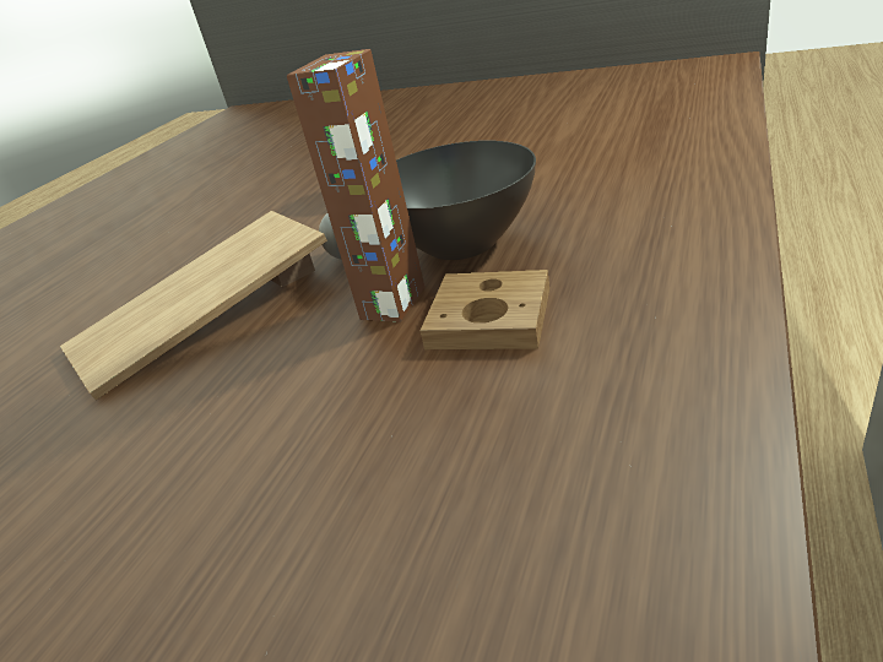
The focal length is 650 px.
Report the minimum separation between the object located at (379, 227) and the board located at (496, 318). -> 27 millimeters.
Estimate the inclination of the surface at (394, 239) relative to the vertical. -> 0 deg.
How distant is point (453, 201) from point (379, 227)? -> 209 millimeters.
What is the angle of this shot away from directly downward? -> 57 deg.
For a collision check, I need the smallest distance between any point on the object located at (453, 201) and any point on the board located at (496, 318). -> 35 millimeters.
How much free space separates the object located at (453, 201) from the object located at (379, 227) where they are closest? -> 5 millimeters.
